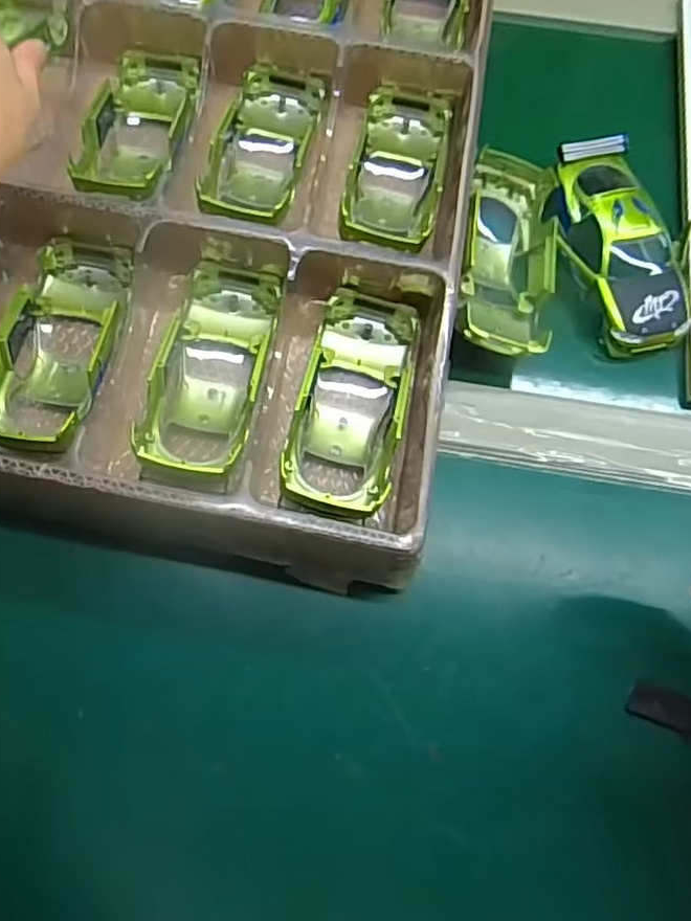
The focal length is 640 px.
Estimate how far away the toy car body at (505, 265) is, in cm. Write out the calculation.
Edges: (524, 159), (501, 356)
Real size ≈ 11.6 cm
Size in pixels = √((524 − 501)² + (356 − 159)²) = 198 px
Depth = focal length × real size ÷ size in pixels = 640 × 11.6 ÷ 198 = 37.5 cm
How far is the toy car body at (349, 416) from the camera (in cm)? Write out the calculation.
Edges: (384, 301), (324, 512)
Real size ≈ 11.3 cm
Size in pixels = √((384 − 324)² + (512 − 301)²) = 219 px
Depth = focal length × real size ÷ size in pixels = 640 × 11.3 ÷ 219 = 33.0 cm
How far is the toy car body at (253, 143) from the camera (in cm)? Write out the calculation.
Edges: (287, 73), (234, 216)
Real size ≈ 9.3 cm
Size in pixels = √((287 − 234)² + (216 − 73)²) = 153 px
Depth = focal length × real size ÷ size in pixels = 640 × 9.3 ÷ 153 = 38.9 cm
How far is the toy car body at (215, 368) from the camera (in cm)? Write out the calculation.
Edges: (233, 266), (180, 471)
Real size ≈ 11.1 cm
Size in pixels = √((233 − 180)² + (471 − 266)²) = 212 px
Depth = focal length × real size ÷ size in pixels = 640 × 11.1 ÷ 212 = 33.5 cm
